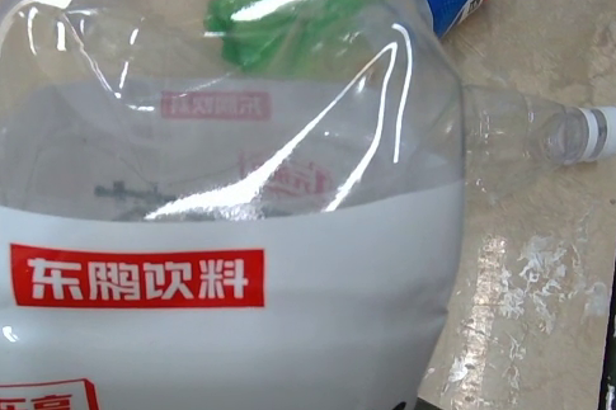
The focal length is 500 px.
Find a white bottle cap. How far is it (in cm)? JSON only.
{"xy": [607, 123], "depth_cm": 27.2}
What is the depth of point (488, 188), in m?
0.306
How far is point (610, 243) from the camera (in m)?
0.285
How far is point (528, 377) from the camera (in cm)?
27.5
